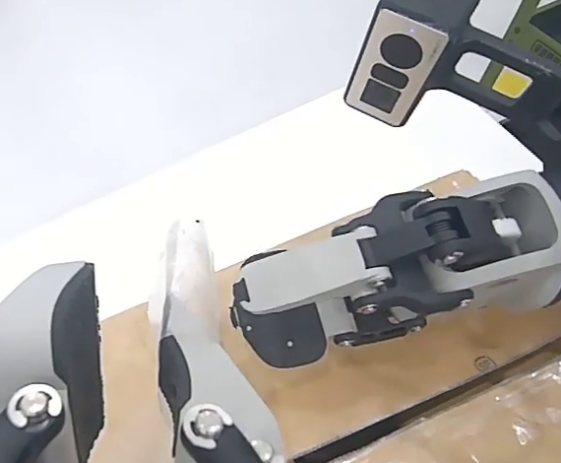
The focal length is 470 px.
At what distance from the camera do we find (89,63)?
5.146ft

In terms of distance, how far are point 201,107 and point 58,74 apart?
1.706 feet

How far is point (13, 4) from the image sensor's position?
1731 mm

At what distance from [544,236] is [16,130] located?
1.520m

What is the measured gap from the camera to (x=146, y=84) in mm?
1529

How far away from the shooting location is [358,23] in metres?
1.754

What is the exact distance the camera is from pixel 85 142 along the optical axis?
1.375 meters

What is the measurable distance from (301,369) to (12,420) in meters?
0.212

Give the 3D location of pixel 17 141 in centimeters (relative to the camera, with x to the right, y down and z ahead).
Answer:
(-79.2, -30.0, 135.3)

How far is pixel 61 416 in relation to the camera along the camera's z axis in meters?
0.075

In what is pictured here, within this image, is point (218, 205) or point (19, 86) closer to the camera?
point (218, 205)

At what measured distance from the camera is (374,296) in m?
0.205

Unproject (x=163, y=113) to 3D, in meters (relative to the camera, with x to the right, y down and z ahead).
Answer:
(-0.346, -0.362, 1.464)

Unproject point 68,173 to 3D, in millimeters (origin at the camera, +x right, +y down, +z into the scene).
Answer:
(-597, -181, 1304)

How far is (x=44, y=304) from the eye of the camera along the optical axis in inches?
3.67

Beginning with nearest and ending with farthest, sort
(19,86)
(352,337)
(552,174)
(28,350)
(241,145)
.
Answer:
1. (28,350)
2. (552,174)
3. (352,337)
4. (241,145)
5. (19,86)

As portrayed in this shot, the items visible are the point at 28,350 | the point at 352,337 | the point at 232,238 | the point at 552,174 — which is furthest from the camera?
the point at 232,238

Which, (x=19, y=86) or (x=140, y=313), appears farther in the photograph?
(x=19, y=86)

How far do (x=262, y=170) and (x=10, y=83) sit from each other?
1.352 metres

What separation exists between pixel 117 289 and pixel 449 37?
351 mm

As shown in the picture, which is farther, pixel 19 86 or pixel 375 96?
pixel 19 86

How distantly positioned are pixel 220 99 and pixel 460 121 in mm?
1012

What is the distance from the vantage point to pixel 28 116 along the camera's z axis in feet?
4.639
